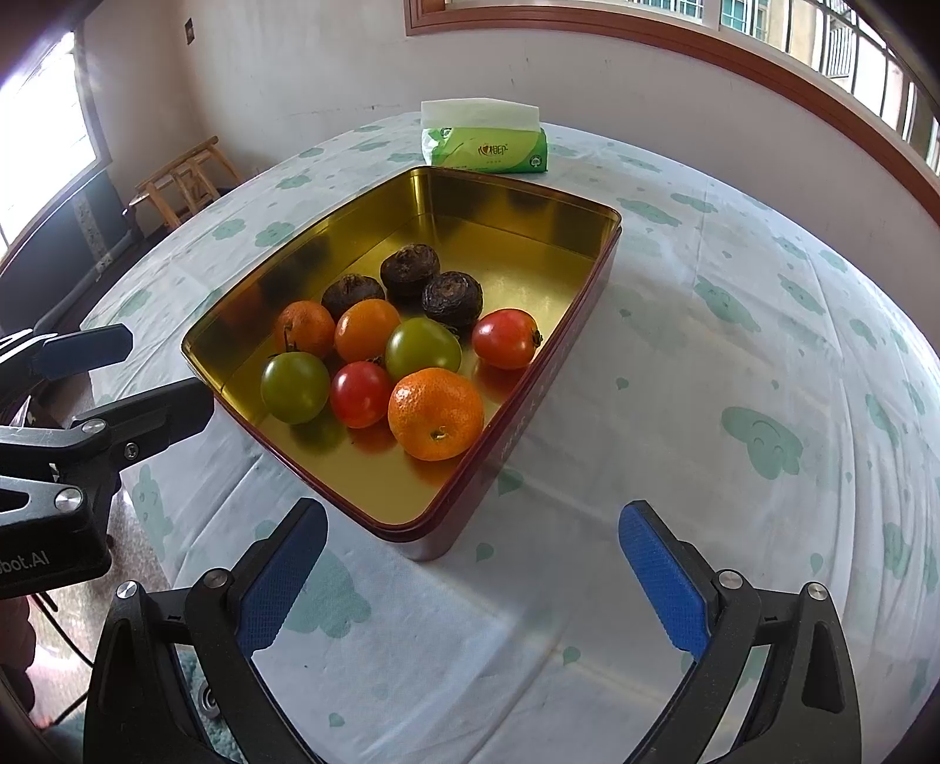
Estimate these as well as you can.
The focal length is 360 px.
Question: Grasp planning: width of the orange @ 435,409? Report lengths in cm. Number only.
Answer: 3.9

Question: How far is the orange @ 435,409 from me, looking through this camera? Report lengths in cm. Number only.
Answer: 14.1

Question: How far is the gold tin tray @ 536,248 located from the orange @ 435,409? Report lengths in cm. Number only.
Answer: 17.9

Question: For the tangerine @ 305,327 and the gold tin tray, which is farther from the camera?
Answer: gold tin tray

